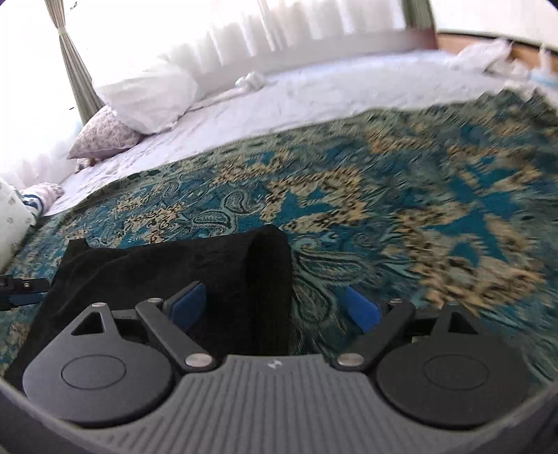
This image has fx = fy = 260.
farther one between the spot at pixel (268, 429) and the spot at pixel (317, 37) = spot at pixel (317, 37)
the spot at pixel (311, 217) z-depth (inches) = 9.6
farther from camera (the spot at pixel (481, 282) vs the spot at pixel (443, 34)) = spot at pixel (443, 34)
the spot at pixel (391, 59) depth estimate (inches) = 36.8
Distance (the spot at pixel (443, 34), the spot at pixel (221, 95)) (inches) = 47.6
